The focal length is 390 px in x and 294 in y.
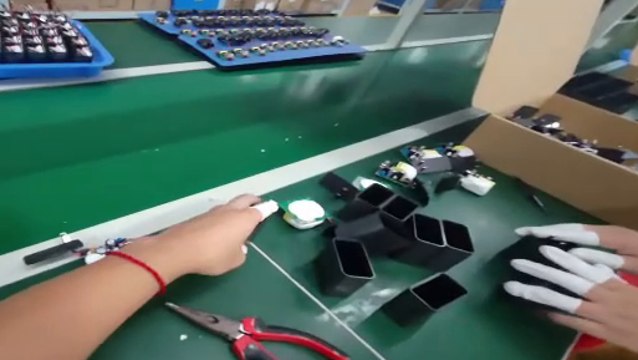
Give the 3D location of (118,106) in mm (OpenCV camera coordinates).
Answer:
(-328, -164, 585)

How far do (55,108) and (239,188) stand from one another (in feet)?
1.16

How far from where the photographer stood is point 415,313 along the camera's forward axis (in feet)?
1.43

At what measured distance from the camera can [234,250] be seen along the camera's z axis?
318mm

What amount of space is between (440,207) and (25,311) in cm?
57.8

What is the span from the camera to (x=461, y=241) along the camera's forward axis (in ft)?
1.61

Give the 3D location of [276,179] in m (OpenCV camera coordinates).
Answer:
(-0.059, -0.001, 0.539)

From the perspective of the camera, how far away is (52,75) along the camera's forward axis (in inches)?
22.52

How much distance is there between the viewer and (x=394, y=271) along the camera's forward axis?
478mm

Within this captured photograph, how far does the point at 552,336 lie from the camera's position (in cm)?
49.0

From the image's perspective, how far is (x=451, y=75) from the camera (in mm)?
1633

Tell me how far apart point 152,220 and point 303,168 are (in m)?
0.26

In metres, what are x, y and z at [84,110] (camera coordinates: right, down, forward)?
(-0.369, -0.149, 0.547)

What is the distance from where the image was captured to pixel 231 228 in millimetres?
319

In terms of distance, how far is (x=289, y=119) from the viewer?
0.71 meters
